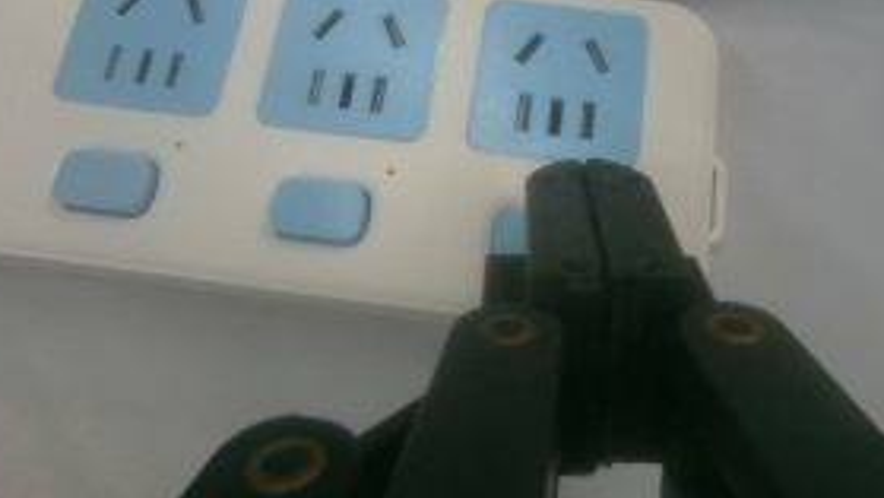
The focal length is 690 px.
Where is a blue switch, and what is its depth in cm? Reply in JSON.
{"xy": [106, 185], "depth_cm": 13.2}
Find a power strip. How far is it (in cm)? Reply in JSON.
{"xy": [267, 125], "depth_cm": 13.7}
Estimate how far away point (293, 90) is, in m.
0.140
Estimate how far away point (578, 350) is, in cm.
8.0
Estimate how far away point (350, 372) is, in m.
0.153
